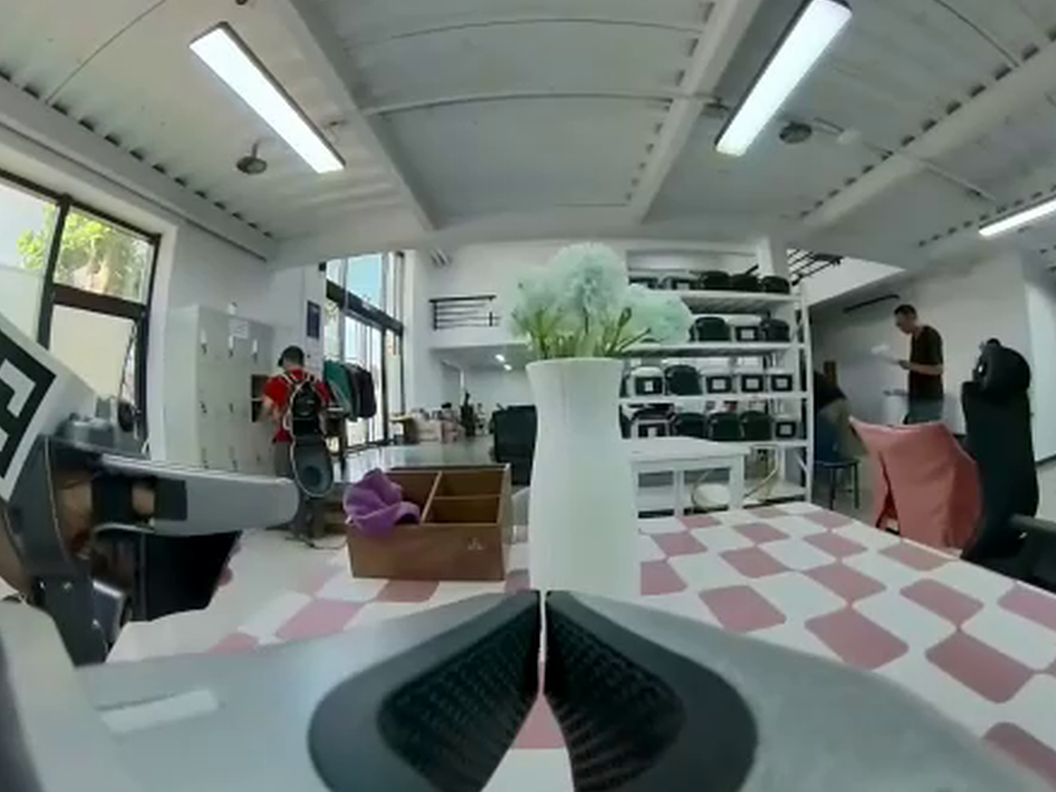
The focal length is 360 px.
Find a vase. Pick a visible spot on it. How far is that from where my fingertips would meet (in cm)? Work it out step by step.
Where the fingertips would meet: pixel (522, 583), depth ≈ 10.7 cm
Vase: pixel (584, 522), depth ≈ 25.5 cm
Ahead = object depth − fingertip depth = 25.5 − 10.7 = 14.8 cm
Right of the fingertips ≈ 3.6 cm
Down from the fingertips ≈ 2.6 cm
Straight-line distance = √(ahead² + right² + down²) = √(14.8² + 3.6² + 2.6²) = 15.5 cm
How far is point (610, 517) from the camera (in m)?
0.256
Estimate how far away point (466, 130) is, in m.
2.116
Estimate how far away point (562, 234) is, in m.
3.253
